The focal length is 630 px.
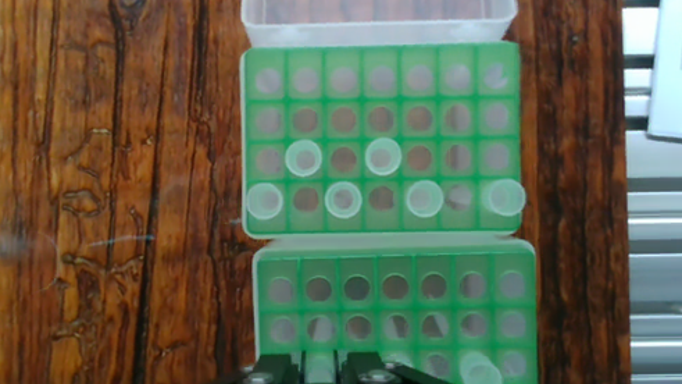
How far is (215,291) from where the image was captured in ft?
1.34

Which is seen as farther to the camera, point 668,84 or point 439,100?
point 668,84

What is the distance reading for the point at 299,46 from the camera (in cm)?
28.9

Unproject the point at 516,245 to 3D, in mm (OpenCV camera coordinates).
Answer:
(75, 23, 271)

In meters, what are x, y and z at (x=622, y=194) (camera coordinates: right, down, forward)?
(0.181, 0.001, 0.408)

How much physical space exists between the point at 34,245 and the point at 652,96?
41.1 centimetres

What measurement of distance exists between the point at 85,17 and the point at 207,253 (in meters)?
0.17

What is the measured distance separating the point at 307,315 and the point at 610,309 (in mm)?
235

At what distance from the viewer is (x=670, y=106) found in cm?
40.8

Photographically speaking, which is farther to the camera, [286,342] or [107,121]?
[107,121]

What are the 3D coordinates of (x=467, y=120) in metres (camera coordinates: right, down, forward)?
(0.055, -0.031, 0.273)

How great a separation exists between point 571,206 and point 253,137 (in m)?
0.23

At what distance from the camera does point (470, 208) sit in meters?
0.27

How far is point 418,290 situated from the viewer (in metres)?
0.27

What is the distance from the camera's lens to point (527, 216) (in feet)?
1.34

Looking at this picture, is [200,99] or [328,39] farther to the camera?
[200,99]

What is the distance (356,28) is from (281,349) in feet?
0.48

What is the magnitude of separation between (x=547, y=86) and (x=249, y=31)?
8.30 inches

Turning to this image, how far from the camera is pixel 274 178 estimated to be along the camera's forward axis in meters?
0.27

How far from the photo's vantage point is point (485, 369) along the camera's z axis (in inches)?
10.27

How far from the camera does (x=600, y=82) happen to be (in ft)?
1.34
